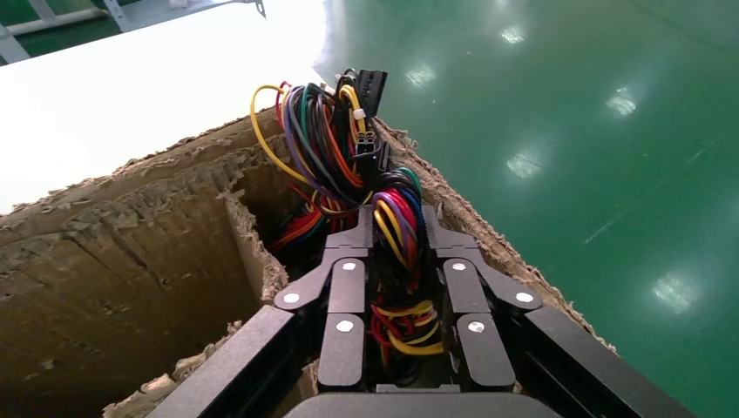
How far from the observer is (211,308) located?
0.286 meters

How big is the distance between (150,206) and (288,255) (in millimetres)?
78

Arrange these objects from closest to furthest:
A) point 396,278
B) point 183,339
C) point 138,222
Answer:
point 396,278 < point 138,222 < point 183,339

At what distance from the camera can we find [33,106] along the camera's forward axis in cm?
65.1

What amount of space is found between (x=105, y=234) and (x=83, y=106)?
0.613 meters

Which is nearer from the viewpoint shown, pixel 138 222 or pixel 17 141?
pixel 138 222

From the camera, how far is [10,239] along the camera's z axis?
0.171 meters

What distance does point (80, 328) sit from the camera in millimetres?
229

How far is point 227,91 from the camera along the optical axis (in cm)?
65.6

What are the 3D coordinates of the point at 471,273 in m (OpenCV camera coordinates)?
(0.028, 0.017, 0.108)

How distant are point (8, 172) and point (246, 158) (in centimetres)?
60.3

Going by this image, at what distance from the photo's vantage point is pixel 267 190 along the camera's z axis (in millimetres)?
230

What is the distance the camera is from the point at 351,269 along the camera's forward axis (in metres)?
0.112

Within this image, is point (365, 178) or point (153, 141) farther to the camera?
point (153, 141)

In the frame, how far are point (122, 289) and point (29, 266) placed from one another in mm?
50

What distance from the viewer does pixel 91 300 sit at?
21.8 cm

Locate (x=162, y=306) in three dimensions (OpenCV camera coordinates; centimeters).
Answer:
(-14.1, 6.3, 25.5)

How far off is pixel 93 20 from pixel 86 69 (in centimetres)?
167.9

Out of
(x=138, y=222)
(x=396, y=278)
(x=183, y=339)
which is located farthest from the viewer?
(x=183, y=339)

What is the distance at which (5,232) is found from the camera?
169 millimetres

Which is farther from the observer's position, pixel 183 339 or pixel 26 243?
pixel 183 339

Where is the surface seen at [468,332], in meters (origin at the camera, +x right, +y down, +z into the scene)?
(0.022, 0.027, 0.087)
